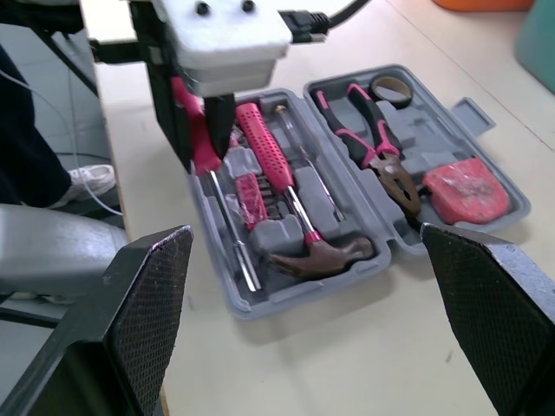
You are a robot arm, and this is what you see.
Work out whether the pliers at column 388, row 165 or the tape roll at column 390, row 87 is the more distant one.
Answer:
The tape roll sits farther back.
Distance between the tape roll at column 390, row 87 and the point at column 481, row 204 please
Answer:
About 158 mm apart.
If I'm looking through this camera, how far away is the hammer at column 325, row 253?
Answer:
236 mm from the camera.
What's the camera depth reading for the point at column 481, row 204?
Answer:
I'd say 259 mm.
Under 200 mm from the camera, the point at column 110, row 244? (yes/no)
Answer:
no
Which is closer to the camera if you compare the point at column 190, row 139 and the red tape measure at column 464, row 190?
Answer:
The point at column 190, row 139 is closer.
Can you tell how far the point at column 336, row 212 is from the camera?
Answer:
Roughly 261 mm from the viewpoint.
